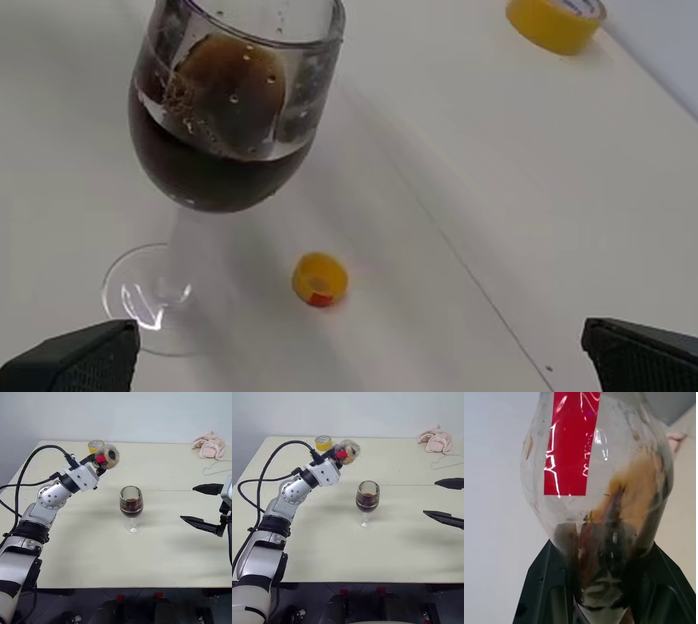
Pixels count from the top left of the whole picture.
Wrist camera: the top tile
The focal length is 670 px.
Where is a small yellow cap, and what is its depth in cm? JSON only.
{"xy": [320, 280], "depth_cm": 36.5}
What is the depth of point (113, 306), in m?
0.328
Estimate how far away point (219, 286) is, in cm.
35.6
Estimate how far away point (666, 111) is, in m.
0.663
